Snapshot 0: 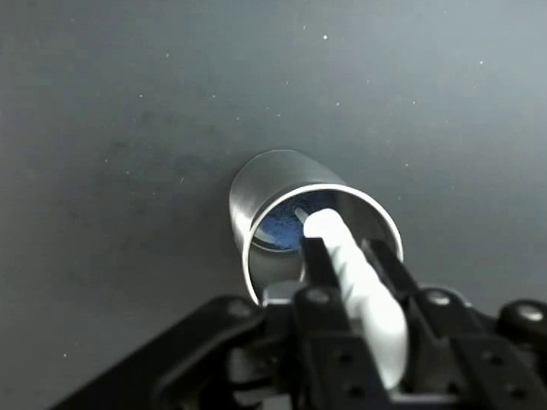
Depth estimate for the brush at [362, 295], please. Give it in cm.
14.0 cm
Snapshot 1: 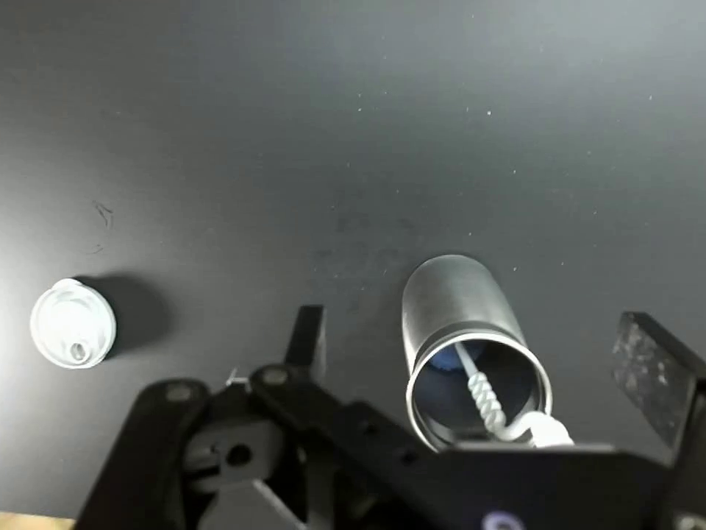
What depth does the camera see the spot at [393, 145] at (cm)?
51.4 cm
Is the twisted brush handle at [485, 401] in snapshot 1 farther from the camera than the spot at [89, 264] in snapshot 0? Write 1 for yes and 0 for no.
0
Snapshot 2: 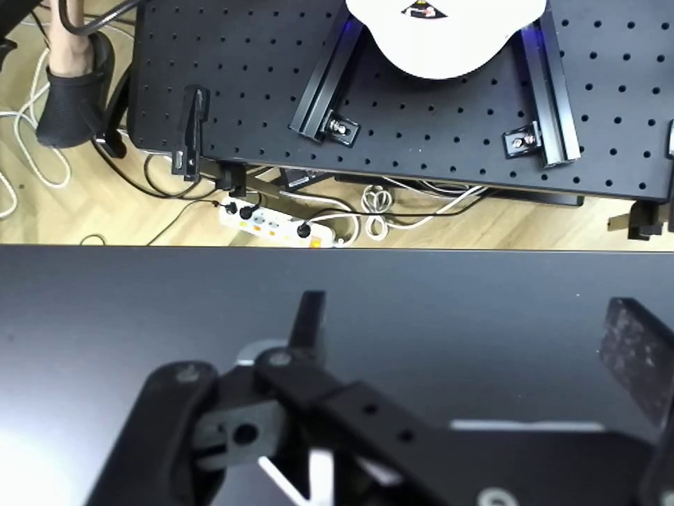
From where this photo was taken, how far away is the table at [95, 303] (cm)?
64.9 cm
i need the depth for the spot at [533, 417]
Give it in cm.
51.2 cm
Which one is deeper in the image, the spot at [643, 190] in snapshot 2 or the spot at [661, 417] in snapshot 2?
The spot at [643, 190] in snapshot 2
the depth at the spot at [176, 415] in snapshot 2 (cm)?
9.7 cm
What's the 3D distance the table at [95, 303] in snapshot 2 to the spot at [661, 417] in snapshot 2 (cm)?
64.5 cm
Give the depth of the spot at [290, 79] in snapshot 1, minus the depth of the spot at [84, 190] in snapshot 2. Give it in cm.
-118.3 cm
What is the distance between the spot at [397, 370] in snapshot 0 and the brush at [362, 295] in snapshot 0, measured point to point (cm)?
2.0 cm
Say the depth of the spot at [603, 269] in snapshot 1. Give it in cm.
51.8 cm
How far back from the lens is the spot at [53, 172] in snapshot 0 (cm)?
49.7 cm
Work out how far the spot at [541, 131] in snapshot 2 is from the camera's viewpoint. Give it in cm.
48.9 cm
